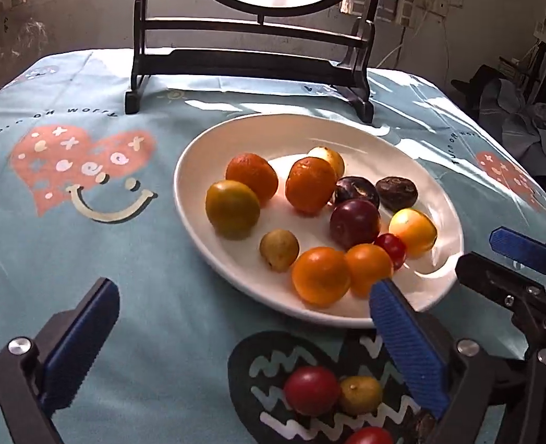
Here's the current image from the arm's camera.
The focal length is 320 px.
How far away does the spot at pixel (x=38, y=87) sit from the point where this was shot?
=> The depth is 36.3 cm.
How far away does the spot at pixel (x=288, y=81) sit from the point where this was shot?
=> The depth is 51.7 cm.
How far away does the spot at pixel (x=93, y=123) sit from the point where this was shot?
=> The depth is 31.8 cm.
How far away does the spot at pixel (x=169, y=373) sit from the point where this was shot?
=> The depth is 16.5 cm.
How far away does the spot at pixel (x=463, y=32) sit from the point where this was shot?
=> The depth is 102.4 cm.
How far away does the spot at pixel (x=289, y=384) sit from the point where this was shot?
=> The depth is 16.2 cm.
